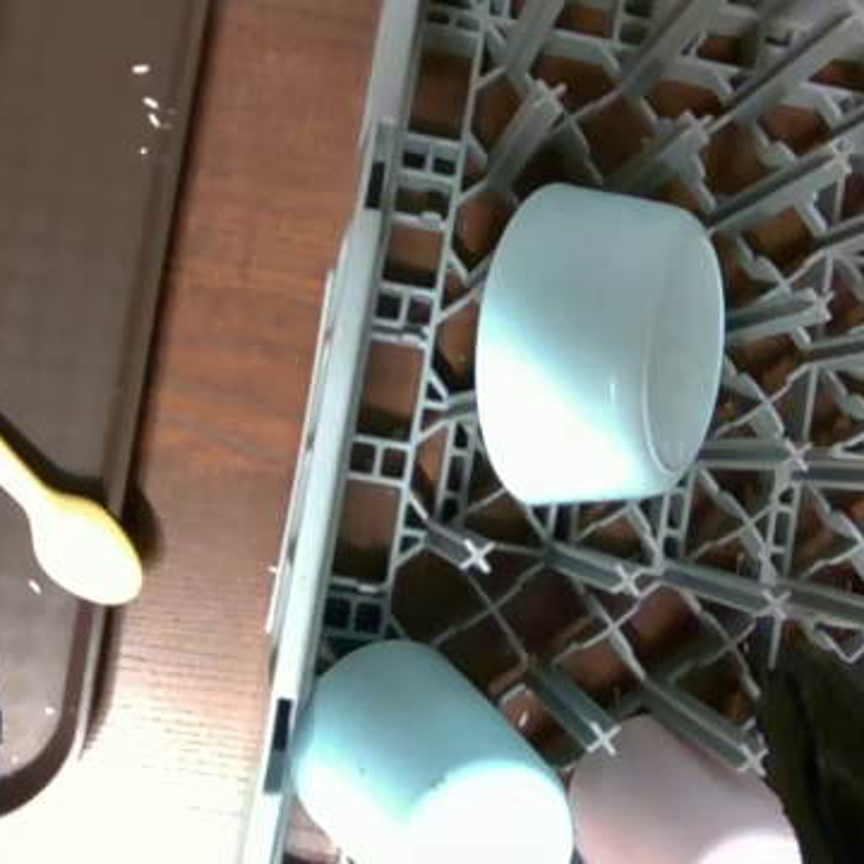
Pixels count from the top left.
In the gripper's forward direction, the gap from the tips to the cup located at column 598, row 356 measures 15.2 centimetres.
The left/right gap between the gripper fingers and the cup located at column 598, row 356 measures 7.0 centimetres right.
